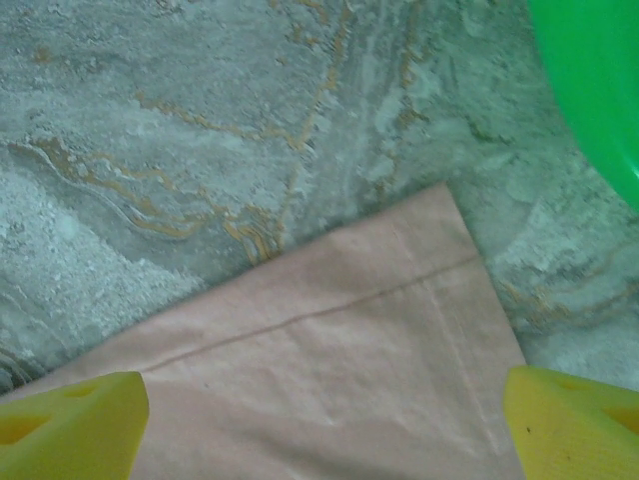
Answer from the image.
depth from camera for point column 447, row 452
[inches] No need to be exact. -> 7 inches
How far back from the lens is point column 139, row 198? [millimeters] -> 172 millimeters
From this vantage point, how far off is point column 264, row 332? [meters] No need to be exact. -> 0.18 meters
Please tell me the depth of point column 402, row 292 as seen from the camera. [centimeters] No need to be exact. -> 16 centimeters
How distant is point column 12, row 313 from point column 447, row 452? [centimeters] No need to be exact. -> 22 centimeters
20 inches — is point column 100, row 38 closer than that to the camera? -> yes
